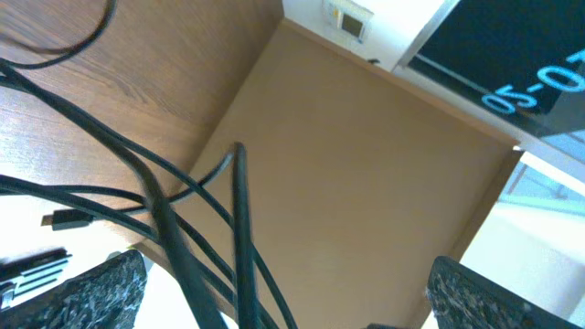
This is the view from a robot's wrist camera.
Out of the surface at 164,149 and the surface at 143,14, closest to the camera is the surface at 143,14.
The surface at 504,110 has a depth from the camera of 31.7 in.
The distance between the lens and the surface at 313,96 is 35.7 in.
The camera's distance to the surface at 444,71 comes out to 31.5 in.
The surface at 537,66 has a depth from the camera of 23.5 in.
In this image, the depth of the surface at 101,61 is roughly 15.9 in.
